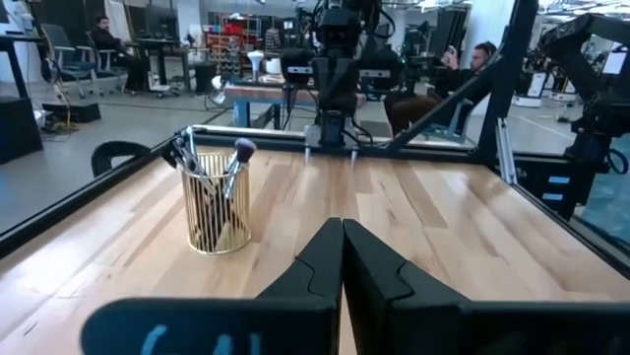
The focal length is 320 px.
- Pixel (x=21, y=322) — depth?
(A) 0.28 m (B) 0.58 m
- A
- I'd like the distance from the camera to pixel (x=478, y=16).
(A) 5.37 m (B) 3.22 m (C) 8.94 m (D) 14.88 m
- B
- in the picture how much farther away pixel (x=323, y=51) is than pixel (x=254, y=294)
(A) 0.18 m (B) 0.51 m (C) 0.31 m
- A
